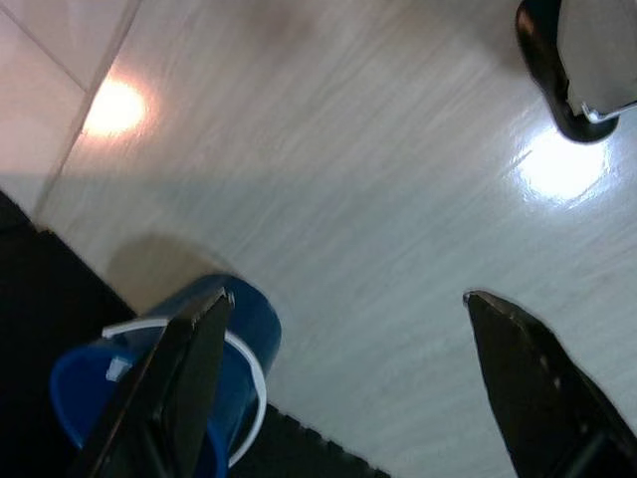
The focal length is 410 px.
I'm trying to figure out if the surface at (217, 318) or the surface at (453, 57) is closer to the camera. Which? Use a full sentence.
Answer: Of the surface at (217, 318) and the surface at (453, 57), the lower depth value goes to the surface at (217, 318).
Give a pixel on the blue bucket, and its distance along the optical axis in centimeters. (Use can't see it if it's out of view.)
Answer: (239, 349), 50 cm
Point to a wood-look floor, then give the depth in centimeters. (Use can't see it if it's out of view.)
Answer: (379, 180), 53 cm
